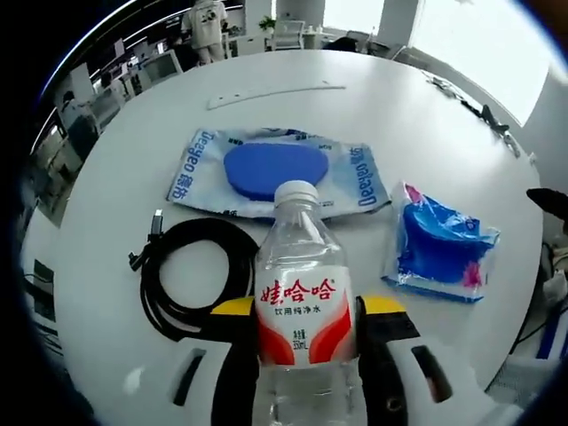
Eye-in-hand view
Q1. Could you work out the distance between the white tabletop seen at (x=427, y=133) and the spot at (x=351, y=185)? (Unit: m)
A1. 0.244 m

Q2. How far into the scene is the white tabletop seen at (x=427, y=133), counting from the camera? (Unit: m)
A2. 0.267 m

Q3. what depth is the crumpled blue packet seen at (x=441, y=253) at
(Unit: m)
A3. 0.134 m

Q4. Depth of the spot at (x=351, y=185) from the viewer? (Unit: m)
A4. 0.175 m

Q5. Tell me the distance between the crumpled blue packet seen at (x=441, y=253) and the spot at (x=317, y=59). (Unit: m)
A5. 0.725 m

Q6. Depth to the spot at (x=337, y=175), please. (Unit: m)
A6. 0.185 m

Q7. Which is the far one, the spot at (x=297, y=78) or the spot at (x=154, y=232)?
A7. the spot at (x=297, y=78)

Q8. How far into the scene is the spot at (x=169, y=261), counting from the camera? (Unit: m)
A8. 0.135 m

